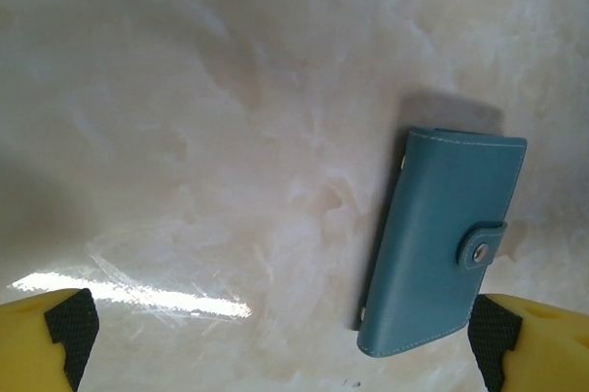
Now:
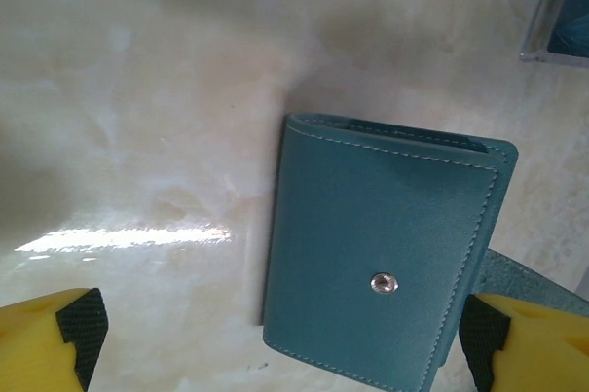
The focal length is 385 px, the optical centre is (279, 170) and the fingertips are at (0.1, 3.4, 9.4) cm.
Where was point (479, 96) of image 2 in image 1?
[558, 163]
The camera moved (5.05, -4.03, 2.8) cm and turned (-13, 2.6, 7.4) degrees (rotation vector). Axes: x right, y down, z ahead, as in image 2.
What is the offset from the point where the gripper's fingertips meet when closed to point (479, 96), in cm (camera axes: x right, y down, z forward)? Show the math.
Match in image 1: (558, 163)
Lens distortion: small
With the camera's turn undone = (558, 163) rotated by (13, -2.6, -7.4) degrees = (534, 40)
Disparity in y = 40 - 96 = -56 px
Pixels from centre = 40 - 170 = -130 px
Depth = (focal length × move down - pixels from centre × move ahead) / disparity = (385 × (-4.03) - (-130) × 2.8) / (-56) = (-1551.55 - (-364)) / (-56) = -1187.55 / (-56) = 21.2 cm
Right of the camera = (x - centre x) × depth / focal length = (479 - 279) × 21.2 / 385 = 11.0 cm
Down from the camera = (y - centre y) × depth / focal length = (96 - 170) × 21.2 / 385 = -4.1 cm
Offset = (right, down, depth) - fingertips = (11.0, -4.1, 21.2) - (0.1, 3.4, 9.4) = (10.9, -7.5, 11.8) cm
Between the fingers? no
